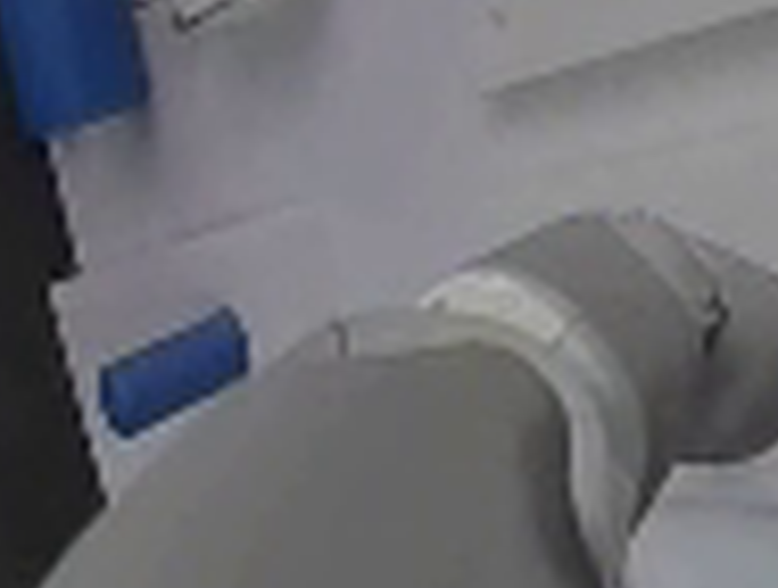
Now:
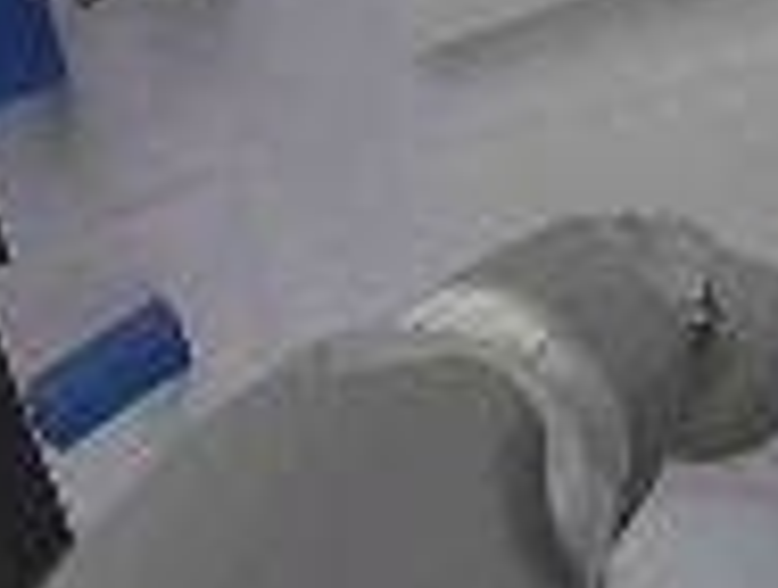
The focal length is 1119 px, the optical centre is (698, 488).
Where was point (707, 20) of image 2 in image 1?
[748, 74]
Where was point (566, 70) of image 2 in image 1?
[621, 115]
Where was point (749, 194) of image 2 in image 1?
out of view
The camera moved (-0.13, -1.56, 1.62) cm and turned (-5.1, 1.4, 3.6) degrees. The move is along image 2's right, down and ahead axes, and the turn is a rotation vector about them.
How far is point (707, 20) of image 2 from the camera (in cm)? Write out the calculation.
Match in image 1: (748, 74)
Lens distortion: too large to triangulate
Estimated depth ≈ 15.2 cm
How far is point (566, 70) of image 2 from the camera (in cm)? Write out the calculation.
Match in image 1: (621, 115)
Lens distortion: too large to triangulate
Estimated depth ≈ 16.8 cm
